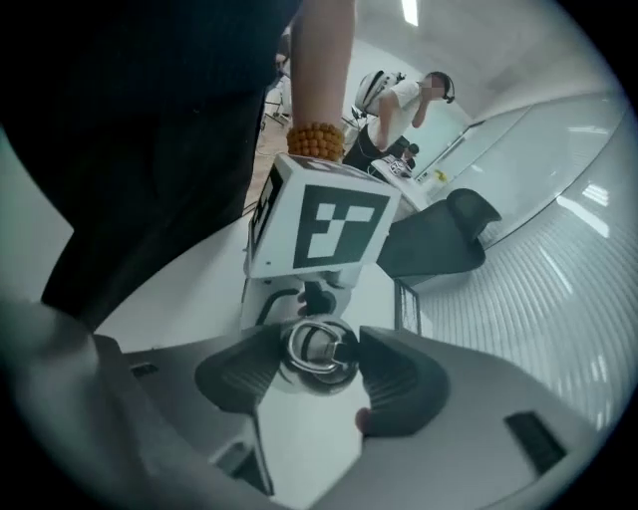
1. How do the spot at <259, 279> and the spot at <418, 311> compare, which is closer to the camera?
spot at <259, 279>
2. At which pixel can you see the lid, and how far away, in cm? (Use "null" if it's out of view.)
<320, 349>, 8.6 cm
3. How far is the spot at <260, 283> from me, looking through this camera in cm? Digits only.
12.0
